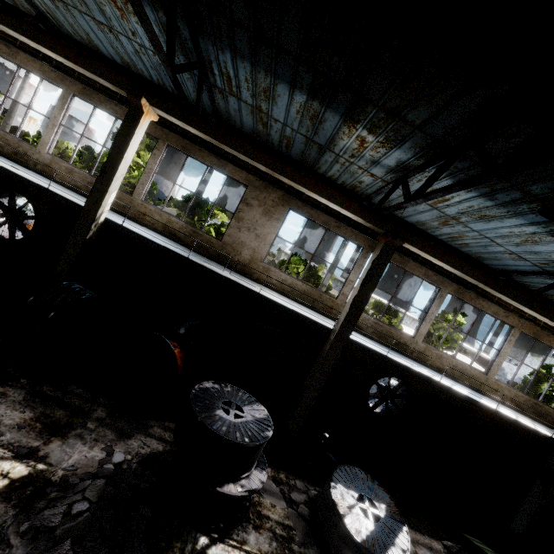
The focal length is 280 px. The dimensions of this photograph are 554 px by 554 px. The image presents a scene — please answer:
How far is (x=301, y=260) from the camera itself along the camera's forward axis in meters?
27.3

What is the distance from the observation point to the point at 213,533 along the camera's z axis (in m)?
5.45

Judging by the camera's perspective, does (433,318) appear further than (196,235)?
Yes

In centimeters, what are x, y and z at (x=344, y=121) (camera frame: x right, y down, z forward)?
(188, -429, 764)

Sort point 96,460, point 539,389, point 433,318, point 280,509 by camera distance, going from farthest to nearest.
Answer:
point 539,389, point 433,318, point 280,509, point 96,460

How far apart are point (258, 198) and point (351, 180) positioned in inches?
152

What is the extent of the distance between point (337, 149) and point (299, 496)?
10.4 m

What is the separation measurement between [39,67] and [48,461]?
14015 millimetres

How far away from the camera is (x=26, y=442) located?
5.37 meters

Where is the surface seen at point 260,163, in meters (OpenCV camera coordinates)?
(-0.50, -3.59, 8.73)

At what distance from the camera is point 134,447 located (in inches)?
252

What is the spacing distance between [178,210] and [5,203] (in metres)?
16.9

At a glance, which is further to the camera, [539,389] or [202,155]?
[539,389]

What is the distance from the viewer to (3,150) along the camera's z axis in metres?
11.1

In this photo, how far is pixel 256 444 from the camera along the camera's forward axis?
18.8 ft

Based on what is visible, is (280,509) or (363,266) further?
(363,266)

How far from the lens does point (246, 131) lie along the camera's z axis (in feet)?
37.4

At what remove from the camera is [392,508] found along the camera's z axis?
700 centimetres

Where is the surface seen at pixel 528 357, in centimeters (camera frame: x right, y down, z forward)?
(4726, 1521, 5206)

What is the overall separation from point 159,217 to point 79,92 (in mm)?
5753

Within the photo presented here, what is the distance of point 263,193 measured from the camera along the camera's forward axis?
11.8 meters

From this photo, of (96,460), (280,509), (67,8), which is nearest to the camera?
(96,460)

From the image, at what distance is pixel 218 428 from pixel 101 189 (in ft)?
25.4
